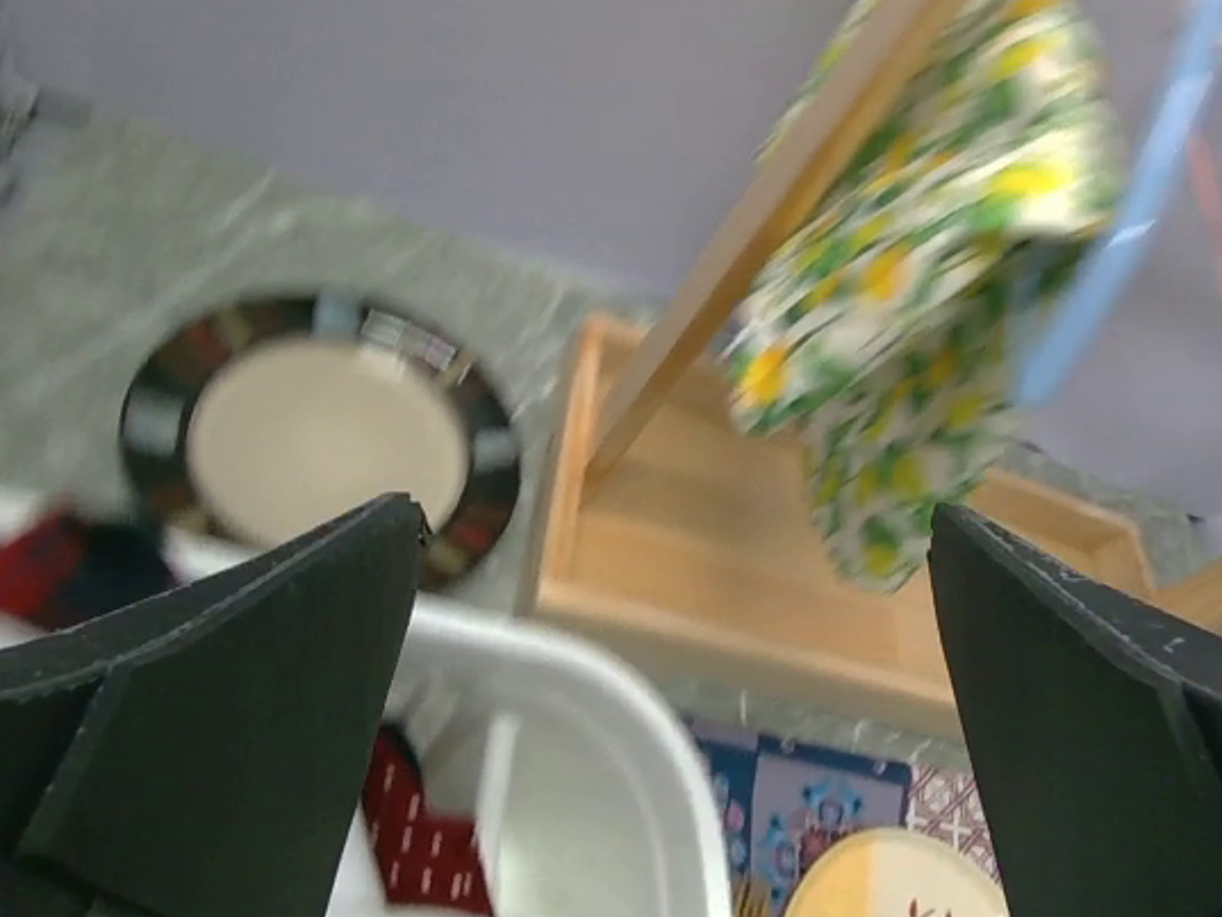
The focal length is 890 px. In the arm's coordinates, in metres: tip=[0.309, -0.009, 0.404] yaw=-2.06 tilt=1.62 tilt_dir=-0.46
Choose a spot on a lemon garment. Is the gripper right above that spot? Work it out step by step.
Lemon garment: at (886, 317)
Spot straight below the gripper: (372, 879)
Gap right in the image ≈ 0.080 m
Gap up in the image ≈ 0.122 m
Image right, in the arm's axes = (cos(yaw), sin(yaw)) = (cos(-2.06), sin(-2.06)) = (-0.470, -0.883)
Image up, in the arm's axes = (-sin(yaw), cos(yaw)) = (0.883, -0.470)
Move = gap right * image right + gap up * image up = 0.080 * (-0.470, -0.883) + 0.122 * (0.883, -0.470) = (0.070, -0.128) m
Target = tip + move = (0.309, -0.009) + (0.070, -0.128) = (0.379, -0.137) m
Distance to move = sqrt(0.070^2 + (-0.128)^2) = 0.146 m
Lined up (within 0.02 m)? 0.146 >= 0.02, so no
